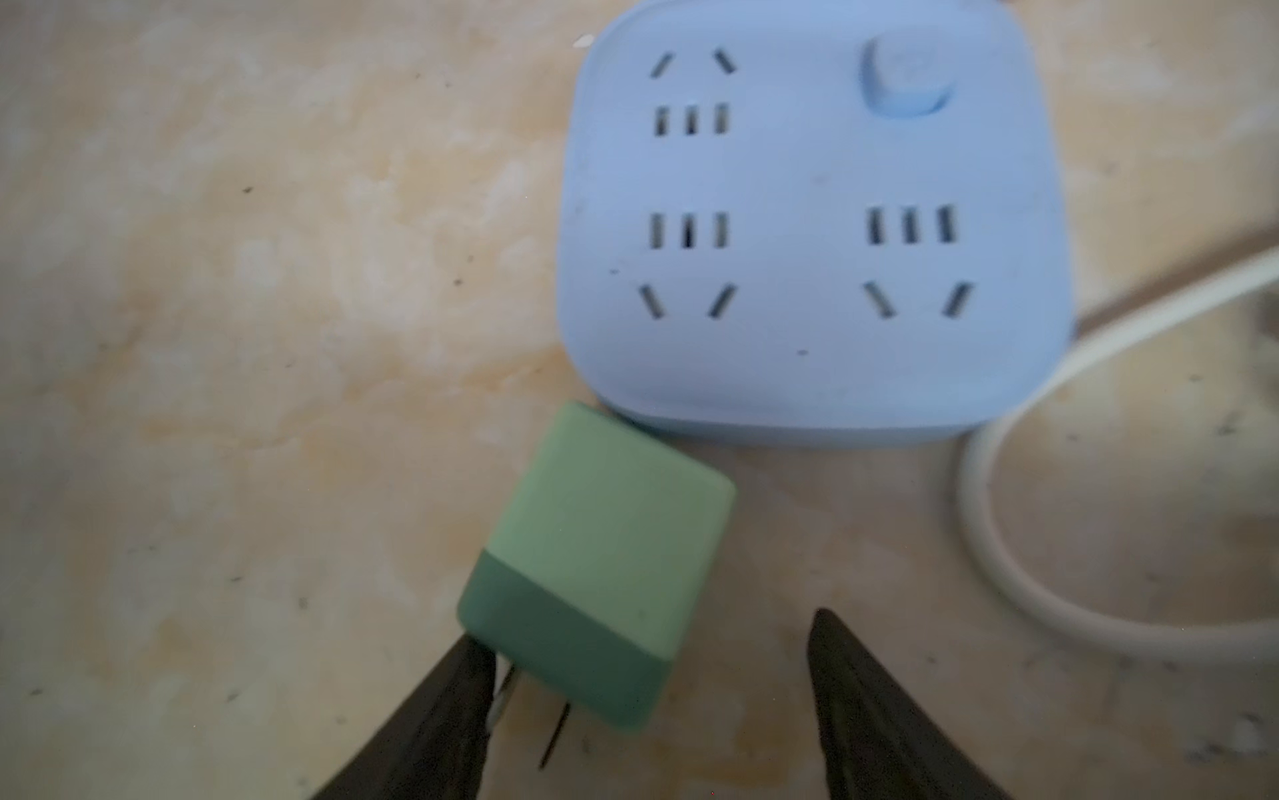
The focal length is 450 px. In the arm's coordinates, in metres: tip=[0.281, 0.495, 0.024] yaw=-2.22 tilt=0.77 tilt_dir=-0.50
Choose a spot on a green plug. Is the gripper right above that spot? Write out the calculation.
Green plug: pixel (601, 561)
Spot straight below the gripper: (642, 645)
Offset right in the picture ≈ -0.005 m
Offset up in the picture ≈ 0.017 m
Picture right, in the arm's axes = (cos(yaw), sin(yaw)) = (cos(-2.22), sin(-2.22)) = (-0.605, -0.797)
Picture up, in the arm's axes = (-sin(yaw), cos(yaw)) = (0.797, -0.605)
Move = offset right × picture right + offset up × picture up = -0.005 × (-0.605, -0.797) + 0.017 × (0.797, -0.605) = (0.017, -0.006) m
New position = tip + move = (0.281, 0.495) + (0.017, -0.006) = (0.298, 0.489) m
Length of the move = √(0.017² + (-0.006)²) = 0.018 m
Lined up (within 0.02 m)? 0.018 < 0.02, so yes
